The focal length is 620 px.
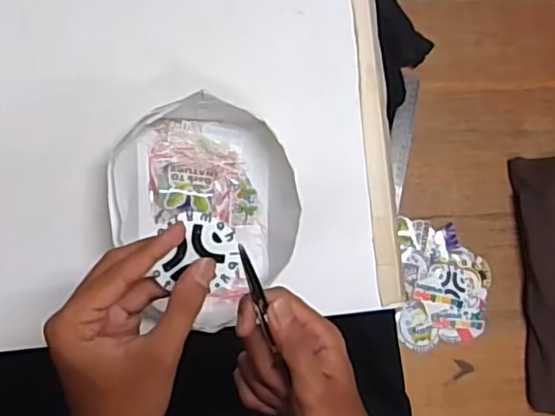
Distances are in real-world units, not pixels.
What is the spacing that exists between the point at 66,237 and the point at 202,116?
16.6 cm

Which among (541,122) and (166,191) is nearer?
(166,191)

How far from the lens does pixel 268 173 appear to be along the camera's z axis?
23.06 inches

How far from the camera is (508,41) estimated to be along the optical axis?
855 mm

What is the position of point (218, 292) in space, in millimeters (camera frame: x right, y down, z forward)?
(-54, 78, 566)

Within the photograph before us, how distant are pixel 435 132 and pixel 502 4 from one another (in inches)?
8.87

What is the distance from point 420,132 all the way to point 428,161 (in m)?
0.040

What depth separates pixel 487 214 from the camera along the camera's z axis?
0.813 m

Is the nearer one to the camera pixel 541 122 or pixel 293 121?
pixel 293 121

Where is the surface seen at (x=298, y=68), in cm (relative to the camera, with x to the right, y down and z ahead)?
(2.1, -14.0, 61.8)

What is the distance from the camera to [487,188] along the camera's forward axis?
82.0 centimetres

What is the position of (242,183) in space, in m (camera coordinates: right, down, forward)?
(-0.033, -0.023, 0.580)

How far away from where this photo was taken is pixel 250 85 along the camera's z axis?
61.0 cm

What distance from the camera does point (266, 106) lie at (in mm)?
608

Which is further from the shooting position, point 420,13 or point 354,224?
point 420,13

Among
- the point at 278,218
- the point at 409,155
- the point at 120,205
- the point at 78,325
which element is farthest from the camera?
the point at 409,155

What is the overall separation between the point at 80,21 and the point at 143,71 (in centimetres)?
7.2

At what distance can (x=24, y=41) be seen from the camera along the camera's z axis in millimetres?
571

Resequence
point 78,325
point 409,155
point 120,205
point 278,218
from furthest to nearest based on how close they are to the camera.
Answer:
point 409,155 > point 278,218 > point 120,205 > point 78,325

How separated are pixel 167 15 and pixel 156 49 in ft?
0.116

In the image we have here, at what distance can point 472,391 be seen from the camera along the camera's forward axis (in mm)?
777

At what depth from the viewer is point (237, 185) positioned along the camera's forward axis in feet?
1.893

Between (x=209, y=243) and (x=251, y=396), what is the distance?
0.126 meters
